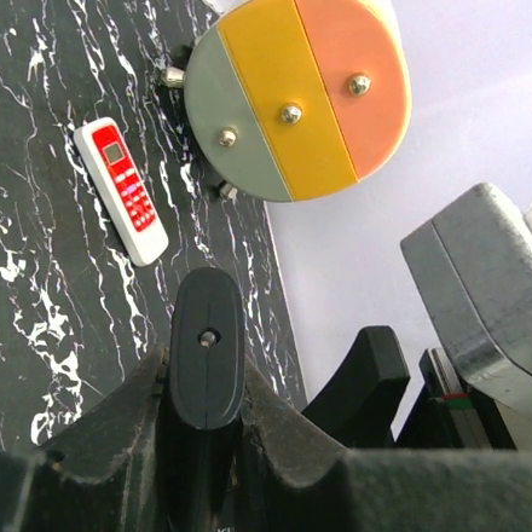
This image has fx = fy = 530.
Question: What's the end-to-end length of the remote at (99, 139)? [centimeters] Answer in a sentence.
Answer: End to end, the remote at (99, 139) spans about 13.3 centimeters.

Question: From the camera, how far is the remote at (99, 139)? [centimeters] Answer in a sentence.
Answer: Along the camera's viewing axis, the remote at (99, 139) is 45.1 centimeters out.

